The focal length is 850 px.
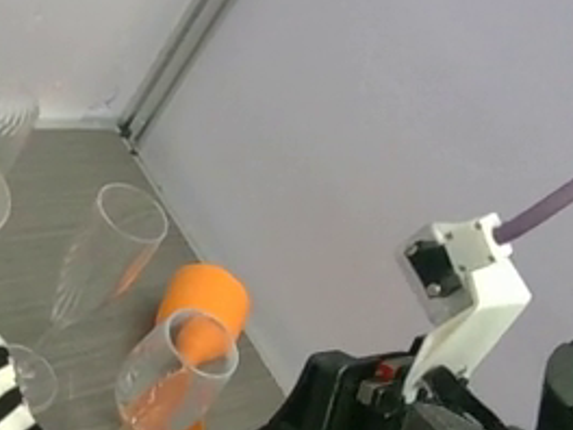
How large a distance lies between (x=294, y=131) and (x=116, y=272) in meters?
0.380

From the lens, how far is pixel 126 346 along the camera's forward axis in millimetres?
782

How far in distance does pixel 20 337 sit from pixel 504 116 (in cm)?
46.2

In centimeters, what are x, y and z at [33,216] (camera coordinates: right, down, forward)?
(-25.2, 0.0, 83.1)

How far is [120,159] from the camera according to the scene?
0.981 metres

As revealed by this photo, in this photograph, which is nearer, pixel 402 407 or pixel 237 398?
pixel 402 407

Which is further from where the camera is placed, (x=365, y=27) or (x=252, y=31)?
(x=252, y=31)

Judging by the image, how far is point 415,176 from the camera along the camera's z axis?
838mm

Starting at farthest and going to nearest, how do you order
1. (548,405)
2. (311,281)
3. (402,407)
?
(311,281)
(402,407)
(548,405)

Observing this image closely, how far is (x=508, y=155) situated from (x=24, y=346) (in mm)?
450

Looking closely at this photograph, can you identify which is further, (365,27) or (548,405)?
(365,27)

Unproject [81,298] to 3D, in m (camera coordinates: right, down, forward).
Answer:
(-0.150, 0.061, 0.609)

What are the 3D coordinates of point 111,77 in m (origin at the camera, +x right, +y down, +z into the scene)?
(-0.203, -0.158, 0.993)

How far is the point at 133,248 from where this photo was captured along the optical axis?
0.568 metres

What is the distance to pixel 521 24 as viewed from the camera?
76.9cm

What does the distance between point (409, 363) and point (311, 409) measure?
0.048 m

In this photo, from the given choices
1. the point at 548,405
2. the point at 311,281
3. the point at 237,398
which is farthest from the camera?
the point at 311,281

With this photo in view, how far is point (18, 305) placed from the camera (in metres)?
0.739

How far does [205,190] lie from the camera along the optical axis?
100.8 cm

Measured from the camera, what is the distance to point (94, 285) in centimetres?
59.6

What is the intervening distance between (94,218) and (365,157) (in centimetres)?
37.5

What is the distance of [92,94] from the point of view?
0.997 meters

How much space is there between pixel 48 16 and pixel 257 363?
41.1 centimetres
